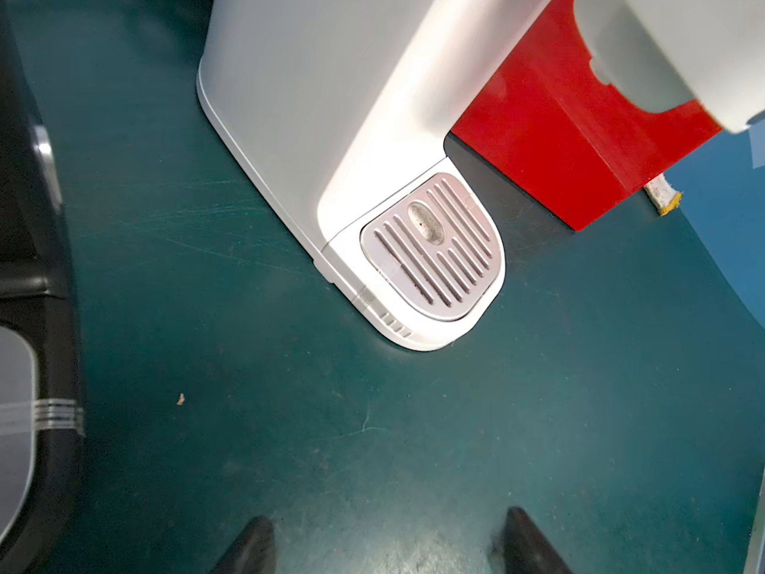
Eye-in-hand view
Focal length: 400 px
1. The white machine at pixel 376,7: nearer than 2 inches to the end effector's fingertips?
No
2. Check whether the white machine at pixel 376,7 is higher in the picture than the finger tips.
Yes.
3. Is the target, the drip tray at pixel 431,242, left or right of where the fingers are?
Easy: right.
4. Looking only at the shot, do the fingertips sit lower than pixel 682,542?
No.
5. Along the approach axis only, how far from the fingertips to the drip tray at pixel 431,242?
5.5 inches more.
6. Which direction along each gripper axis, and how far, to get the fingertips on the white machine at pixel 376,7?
Move the gripper 0.1 inches left, 4.0 inches up and 3.4 inches forward.
